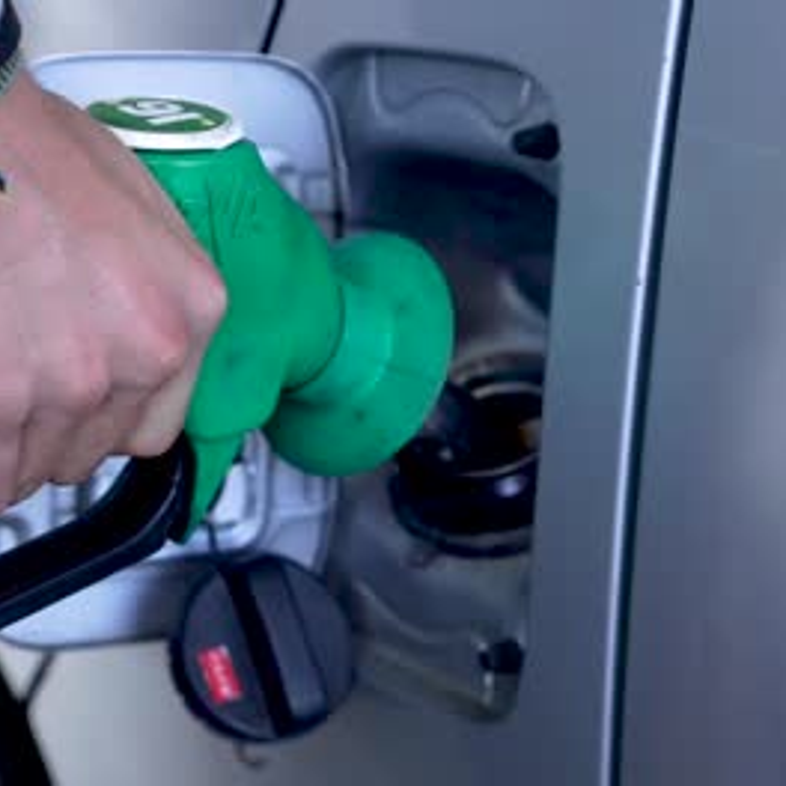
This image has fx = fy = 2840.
Q1. For a 19cm opening, is the fuel nozzle narrow enough? Format: JSON
A1. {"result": true}

Q2. To pick up the black fuel cap, how wide is it across? Use centimeters. Format: JSON
A2. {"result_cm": 7.1}

Q3. Estimate how far from the lens the fuel nozzle is. Use centimeters. Format: JSON
A3. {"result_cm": 101.4}

